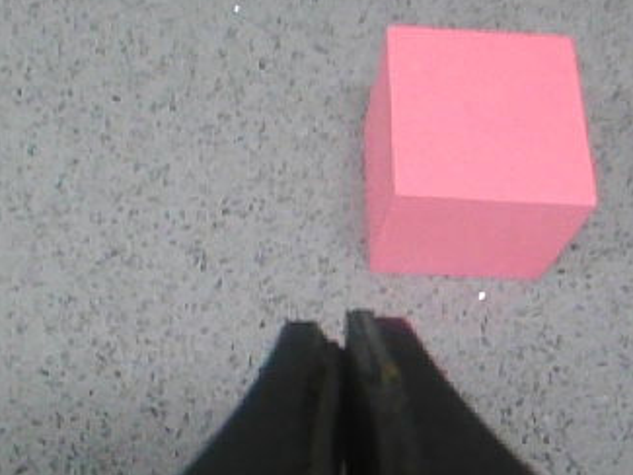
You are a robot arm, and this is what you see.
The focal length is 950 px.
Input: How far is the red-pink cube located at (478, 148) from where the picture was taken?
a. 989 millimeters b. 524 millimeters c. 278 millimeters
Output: c
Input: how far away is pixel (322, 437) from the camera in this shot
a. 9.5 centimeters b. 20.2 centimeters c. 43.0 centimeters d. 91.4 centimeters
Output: a
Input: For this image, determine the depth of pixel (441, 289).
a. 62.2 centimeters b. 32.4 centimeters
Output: b
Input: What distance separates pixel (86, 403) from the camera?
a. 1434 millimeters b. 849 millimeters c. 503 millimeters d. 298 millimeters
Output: d
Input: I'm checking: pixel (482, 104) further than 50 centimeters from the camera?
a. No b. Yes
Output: a
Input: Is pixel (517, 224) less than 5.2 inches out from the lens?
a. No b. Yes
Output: a
